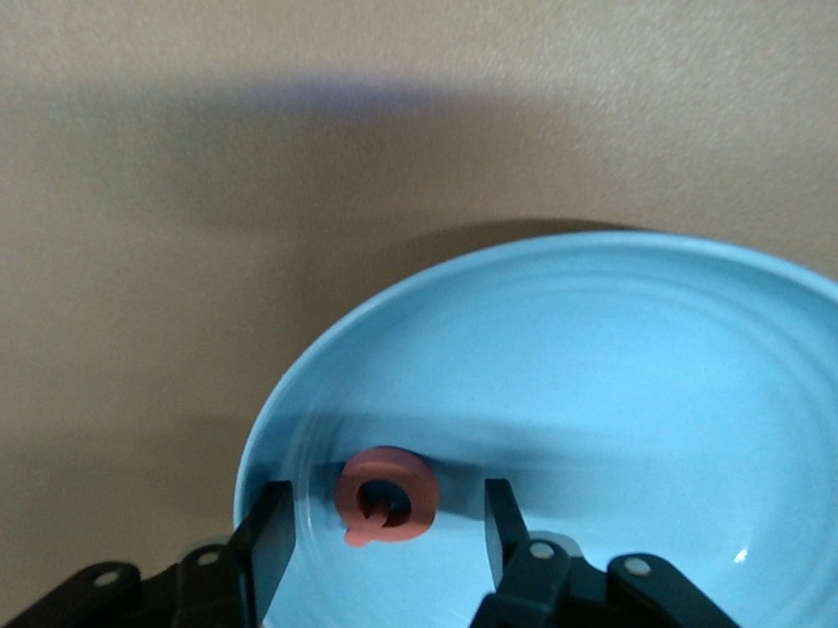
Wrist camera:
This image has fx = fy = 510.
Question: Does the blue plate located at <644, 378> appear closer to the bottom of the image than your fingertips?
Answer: No.

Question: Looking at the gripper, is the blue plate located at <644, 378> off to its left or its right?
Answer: Easy: right.

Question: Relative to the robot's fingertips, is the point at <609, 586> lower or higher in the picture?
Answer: In the picture, the point at <609, 586> appears lower than the robot's fingertips.

